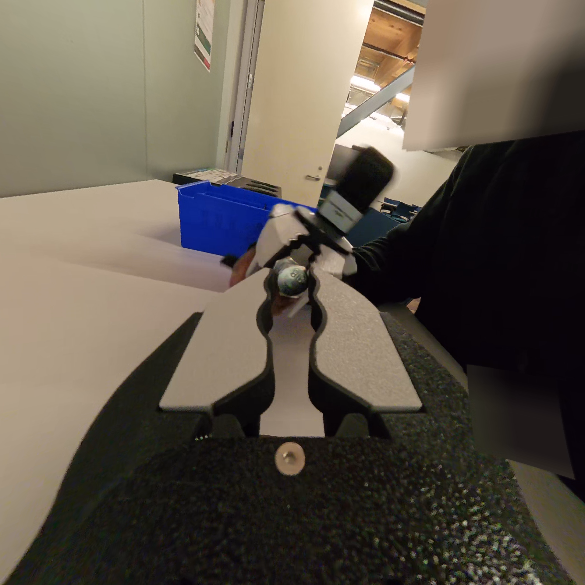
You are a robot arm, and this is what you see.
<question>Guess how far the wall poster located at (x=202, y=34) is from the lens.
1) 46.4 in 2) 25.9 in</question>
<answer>1)</answer>
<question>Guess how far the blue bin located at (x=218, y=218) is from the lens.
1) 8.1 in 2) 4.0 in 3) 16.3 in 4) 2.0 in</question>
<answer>3)</answer>
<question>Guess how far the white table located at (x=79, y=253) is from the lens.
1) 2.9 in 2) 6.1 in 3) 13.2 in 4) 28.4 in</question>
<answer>3)</answer>
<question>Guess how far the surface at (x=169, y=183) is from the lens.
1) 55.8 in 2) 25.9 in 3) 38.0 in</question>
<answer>3)</answer>
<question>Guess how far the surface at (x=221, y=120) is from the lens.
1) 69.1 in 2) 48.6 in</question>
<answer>1)</answer>
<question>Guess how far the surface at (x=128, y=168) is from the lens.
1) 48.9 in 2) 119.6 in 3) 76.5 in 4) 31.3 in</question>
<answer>4)</answer>
